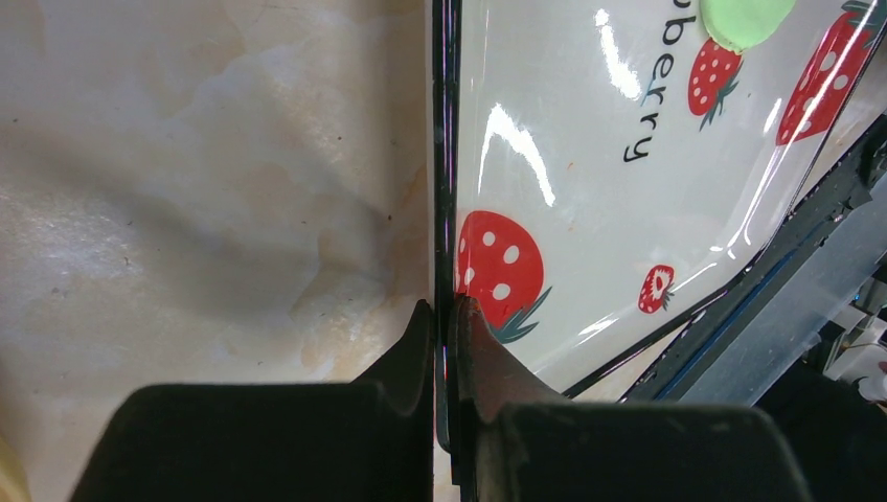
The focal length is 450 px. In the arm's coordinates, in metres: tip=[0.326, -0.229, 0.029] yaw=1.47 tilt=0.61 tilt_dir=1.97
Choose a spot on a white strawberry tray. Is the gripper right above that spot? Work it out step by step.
White strawberry tray: pixel (641, 136)
Where the gripper would land: (427, 284)
Error right in the picture ≈ 0.092 m
Error up in the picture ≈ 0.038 m
Picture right, in the arm's axes = (cos(yaw), sin(yaw)) = (cos(1.47), sin(1.47)) = (0.101, 0.995)
Picture up, in the arm's axes = (-sin(yaw), cos(yaw)) = (-0.995, 0.101)
Move = error right · picture right + error up · picture up = 0.092 · (0.101, 0.995) + 0.038 · (-0.995, 0.101) = (-0.029, 0.095) m
Target = tip + move = (0.326, -0.229) + (-0.029, 0.095) = (0.297, -0.134) m
Length of the move = √((-0.029)² + 0.095²) = 0.099 m
Lined up (within 0.02 m)? 0.099 ≥ 0.02, so no
